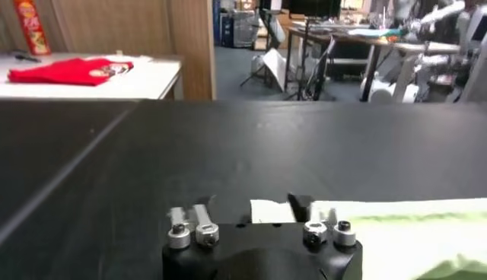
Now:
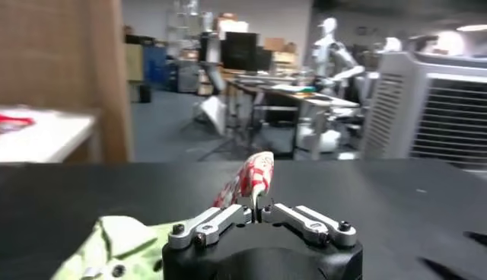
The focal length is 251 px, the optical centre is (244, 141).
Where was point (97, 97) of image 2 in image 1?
[174, 45]
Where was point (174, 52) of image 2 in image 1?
[228, 3]
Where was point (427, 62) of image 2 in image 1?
out of view
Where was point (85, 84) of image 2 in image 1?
[164, 31]
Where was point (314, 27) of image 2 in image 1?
out of view
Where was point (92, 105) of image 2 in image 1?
[170, 54]
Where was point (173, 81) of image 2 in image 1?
[227, 35]
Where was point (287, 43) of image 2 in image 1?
out of view
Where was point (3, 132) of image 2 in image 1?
[113, 74]
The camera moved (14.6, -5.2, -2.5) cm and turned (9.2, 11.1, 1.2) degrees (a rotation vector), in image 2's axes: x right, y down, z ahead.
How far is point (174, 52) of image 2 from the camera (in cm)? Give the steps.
In image 1: (228, 3)
Lens distortion: small
Corrected for the turn = (228, 3) rotated by (-9.2, -11.1, -1.2) degrees = (178, 49)
Parallax in x = 178 - 174 = 4 px, too small to triangulate
Depth by eye ≈ 677.5 cm
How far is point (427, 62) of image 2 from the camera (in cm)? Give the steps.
In image 1: out of view, so can't triangulate
Depth by eye ≈ 118.8 cm
